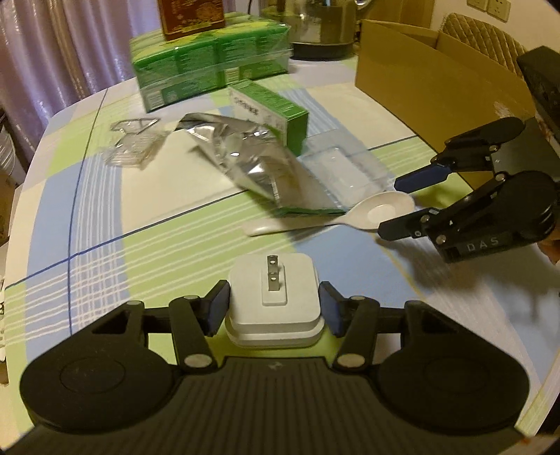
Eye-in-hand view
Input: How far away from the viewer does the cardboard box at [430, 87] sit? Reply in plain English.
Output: The camera is separated from the cardboard box at [430, 87] by 258 mm.
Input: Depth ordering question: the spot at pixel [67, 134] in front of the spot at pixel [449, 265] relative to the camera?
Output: no
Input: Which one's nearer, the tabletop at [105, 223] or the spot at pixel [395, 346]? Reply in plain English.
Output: The tabletop at [105, 223] and the spot at pixel [395, 346] differ in depth, and the closer of them is the spot at pixel [395, 346].
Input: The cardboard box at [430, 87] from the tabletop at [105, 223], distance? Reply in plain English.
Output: A string stretched from the cardboard box at [430, 87] to the tabletop at [105, 223] would measure 418 mm.
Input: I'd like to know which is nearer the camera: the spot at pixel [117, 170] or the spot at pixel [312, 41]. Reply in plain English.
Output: Of the spot at pixel [117, 170] and the spot at pixel [312, 41], the camera is closer to the spot at pixel [117, 170].
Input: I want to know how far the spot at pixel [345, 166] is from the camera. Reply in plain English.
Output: Measured from the camera, the spot at pixel [345, 166] is 278 mm away.
